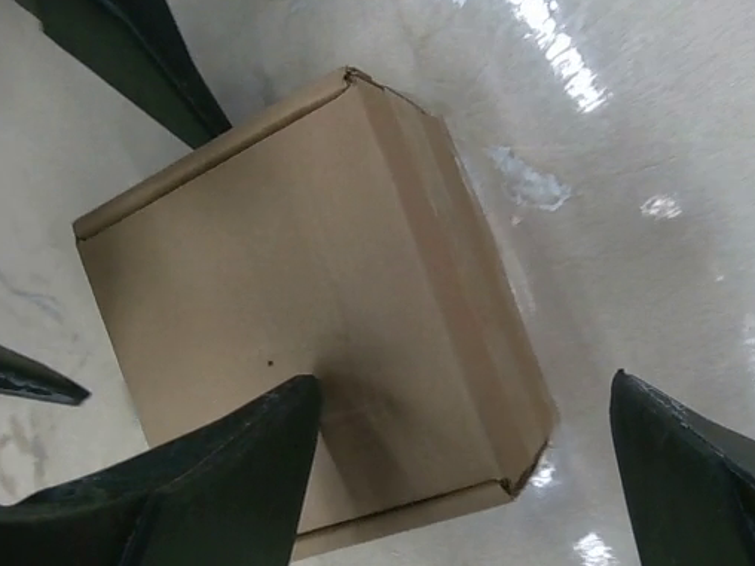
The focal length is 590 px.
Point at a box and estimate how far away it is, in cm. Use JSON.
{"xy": [317, 241], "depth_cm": 14.7}
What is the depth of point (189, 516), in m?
0.082
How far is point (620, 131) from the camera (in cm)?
18.0
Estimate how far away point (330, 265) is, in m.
0.147
